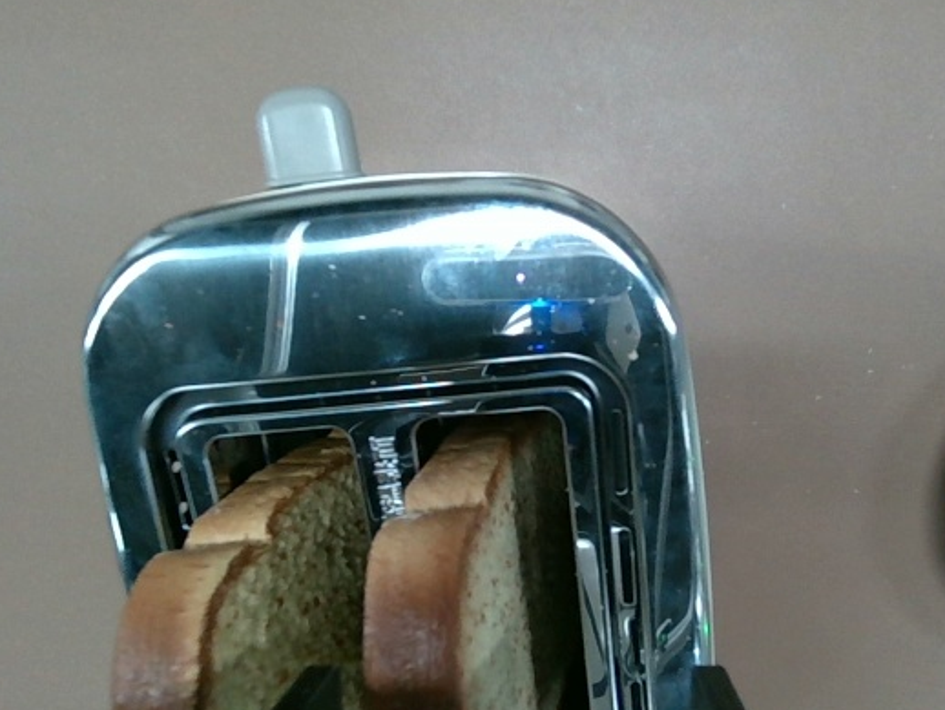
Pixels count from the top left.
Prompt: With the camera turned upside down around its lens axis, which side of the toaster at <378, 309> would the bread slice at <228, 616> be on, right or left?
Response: Right.

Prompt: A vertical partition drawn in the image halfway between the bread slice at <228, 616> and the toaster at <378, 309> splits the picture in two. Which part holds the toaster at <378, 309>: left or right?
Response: Right.

